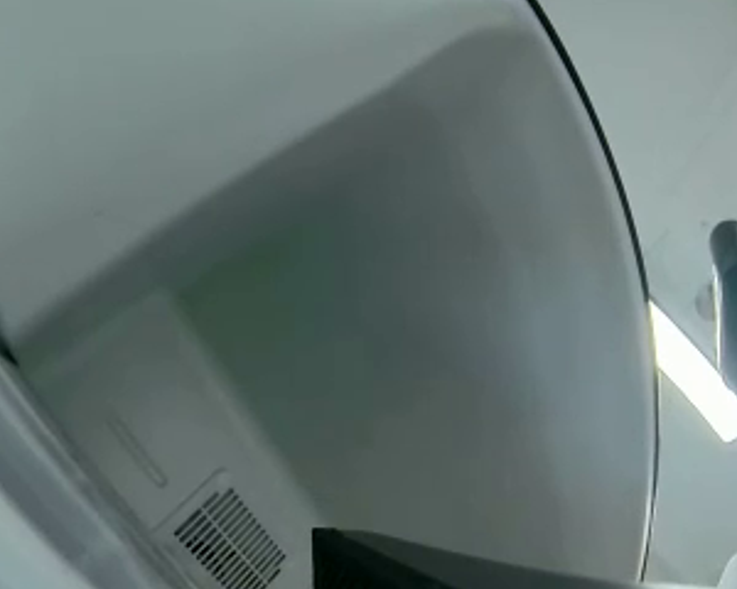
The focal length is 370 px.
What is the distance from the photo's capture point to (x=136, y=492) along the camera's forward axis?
0.158 meters

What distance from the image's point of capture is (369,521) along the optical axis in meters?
0.214

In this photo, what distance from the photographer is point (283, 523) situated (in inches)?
8.94

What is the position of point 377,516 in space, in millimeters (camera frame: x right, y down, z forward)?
(13, 131, 208)

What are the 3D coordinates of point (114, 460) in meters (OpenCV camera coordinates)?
(-0.130, 0.089, 0.152)

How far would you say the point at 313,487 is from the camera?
22.8cm

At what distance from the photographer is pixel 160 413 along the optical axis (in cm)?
17.8

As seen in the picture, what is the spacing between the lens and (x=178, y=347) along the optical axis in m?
0.194

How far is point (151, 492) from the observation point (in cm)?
16.4

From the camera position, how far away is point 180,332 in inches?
7.73

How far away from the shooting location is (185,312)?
7.80 inches

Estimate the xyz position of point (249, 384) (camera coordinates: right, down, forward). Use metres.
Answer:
(-0.067, 0.052, 0.204)
